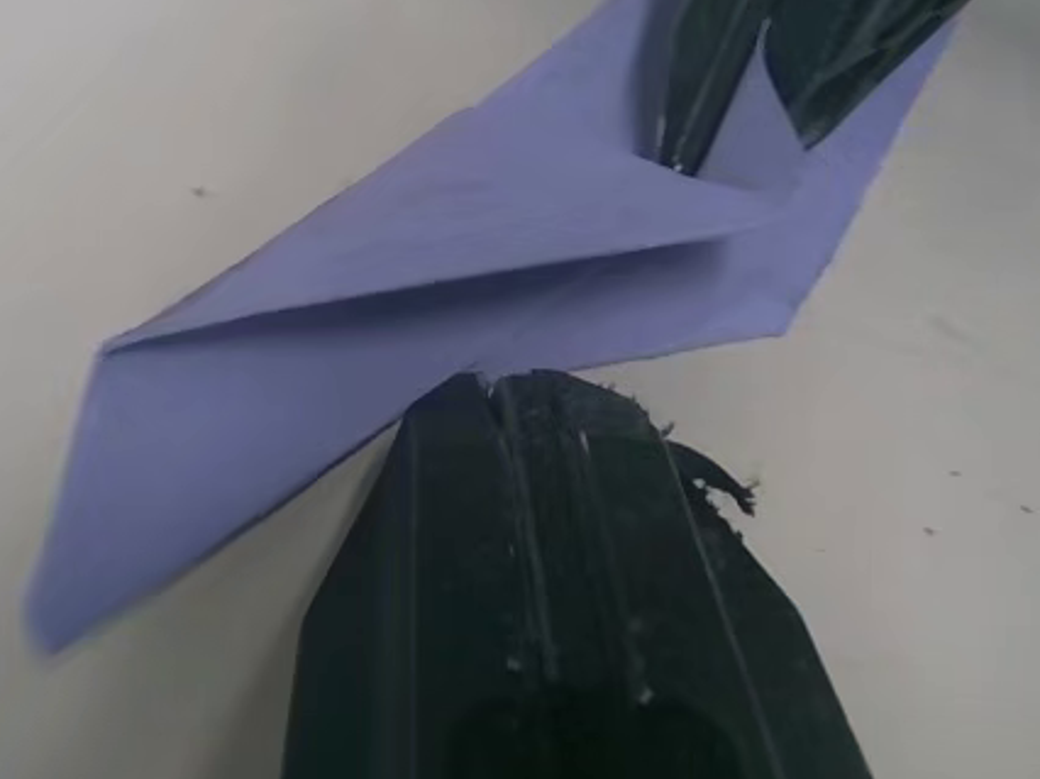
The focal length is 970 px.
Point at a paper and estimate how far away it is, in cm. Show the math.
Position in the image: (235, 418)
Edges: (29, 623), (779, 106)
Size in the image = sqrt((779 - 29)**2 + (623 - 106)**2) = 911 px
Real size ~ 9.0 cm
Depth = focal length * real size / size in the image = 970 * 9.0 / 911 = 9.6 cm
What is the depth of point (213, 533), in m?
0.090
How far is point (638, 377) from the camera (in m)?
0.102
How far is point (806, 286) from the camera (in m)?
0.109
